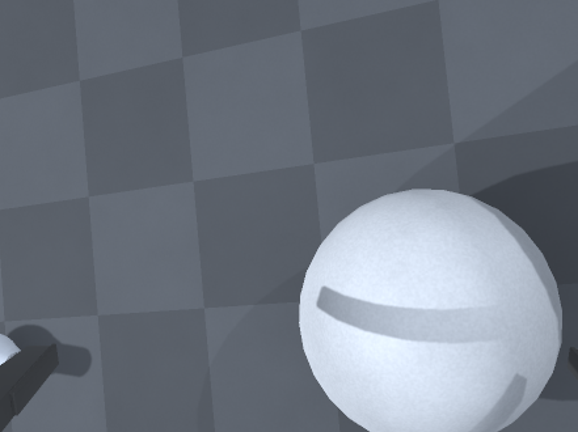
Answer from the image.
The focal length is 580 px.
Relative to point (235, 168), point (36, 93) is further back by 3.2 cm.
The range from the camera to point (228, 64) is 21.2 cm.
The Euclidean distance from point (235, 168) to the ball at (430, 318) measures 10.9 cm.
